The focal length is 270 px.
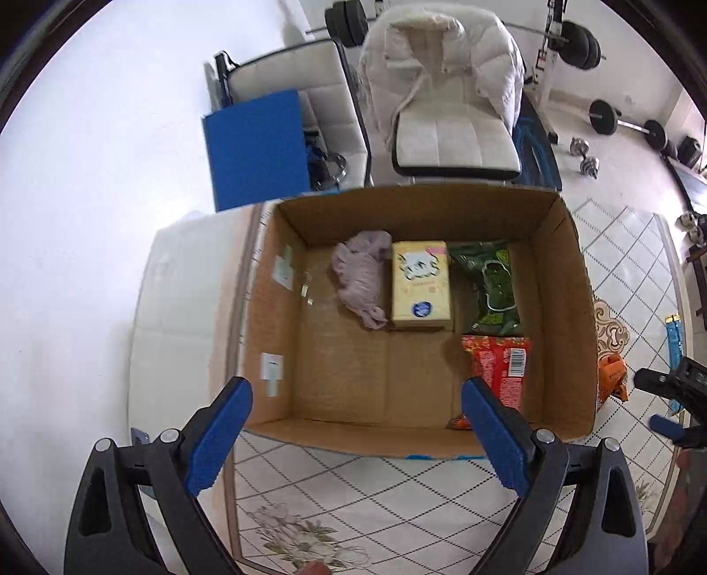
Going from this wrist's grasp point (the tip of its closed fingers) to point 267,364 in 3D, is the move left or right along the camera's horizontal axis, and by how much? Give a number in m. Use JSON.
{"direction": "left", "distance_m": 0.097}

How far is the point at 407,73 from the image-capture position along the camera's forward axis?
69.1 centimetres

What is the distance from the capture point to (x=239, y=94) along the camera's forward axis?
603mm

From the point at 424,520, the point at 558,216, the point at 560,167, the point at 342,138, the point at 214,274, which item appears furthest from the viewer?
the point at 560,167

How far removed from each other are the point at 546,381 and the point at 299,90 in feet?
2.915

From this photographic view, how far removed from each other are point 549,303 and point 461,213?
153 mm

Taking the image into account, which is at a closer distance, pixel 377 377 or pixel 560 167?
pixel 377 377

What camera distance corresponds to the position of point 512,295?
26.0cm

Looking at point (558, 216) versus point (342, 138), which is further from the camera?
point (342, 138)

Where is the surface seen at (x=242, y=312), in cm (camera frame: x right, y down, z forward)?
(-17.5, 1.7, 39.1)

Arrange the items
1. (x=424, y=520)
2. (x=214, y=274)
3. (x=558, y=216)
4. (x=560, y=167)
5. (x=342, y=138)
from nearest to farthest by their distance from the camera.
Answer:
1. (x=558, y=216)
2. (x=424, y=520)
3. (x=214, y=274)
4. (x=342, y=138)
5. (x=560, y=167)

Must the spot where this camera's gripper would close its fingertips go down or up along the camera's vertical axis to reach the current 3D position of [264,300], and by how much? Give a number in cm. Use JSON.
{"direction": "up", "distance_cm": 3.5}

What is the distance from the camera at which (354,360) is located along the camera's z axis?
0.326 m

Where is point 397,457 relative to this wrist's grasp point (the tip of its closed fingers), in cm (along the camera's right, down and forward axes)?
(3.2, 8.8, 5.5)

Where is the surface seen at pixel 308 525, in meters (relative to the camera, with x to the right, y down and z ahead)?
(-0.067, 0.315, 0.280)

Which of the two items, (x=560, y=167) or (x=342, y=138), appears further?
(x=560, y=167)

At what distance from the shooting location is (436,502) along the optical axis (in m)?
0.259

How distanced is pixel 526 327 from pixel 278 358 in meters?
0.305

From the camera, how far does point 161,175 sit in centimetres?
49.8

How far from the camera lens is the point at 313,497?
11.52 inches

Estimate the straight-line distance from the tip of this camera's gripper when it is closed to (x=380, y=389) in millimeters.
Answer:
194

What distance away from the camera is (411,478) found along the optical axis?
277 millimetres

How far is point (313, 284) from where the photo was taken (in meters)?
0.365

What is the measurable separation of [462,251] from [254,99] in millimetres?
718

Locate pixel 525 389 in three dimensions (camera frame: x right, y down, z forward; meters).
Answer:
(0.203, 0.106, 0.267)

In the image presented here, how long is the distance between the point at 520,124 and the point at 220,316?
1.557 meters

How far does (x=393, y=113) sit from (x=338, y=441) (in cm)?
106.3
